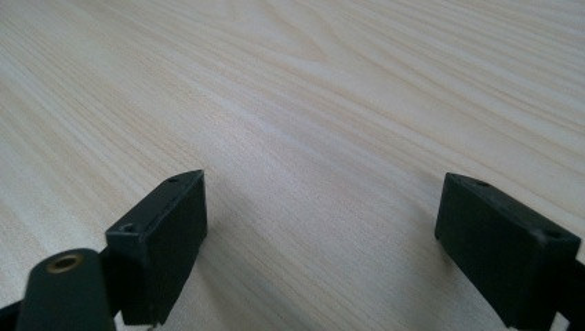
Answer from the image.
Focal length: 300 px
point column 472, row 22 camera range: 6in
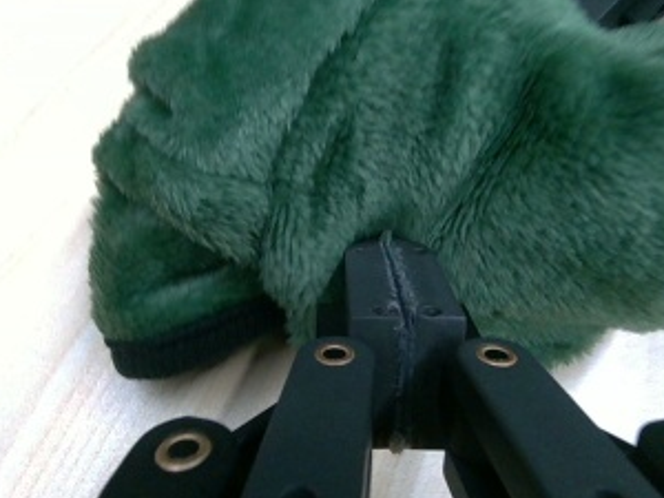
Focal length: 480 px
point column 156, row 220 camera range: 4in
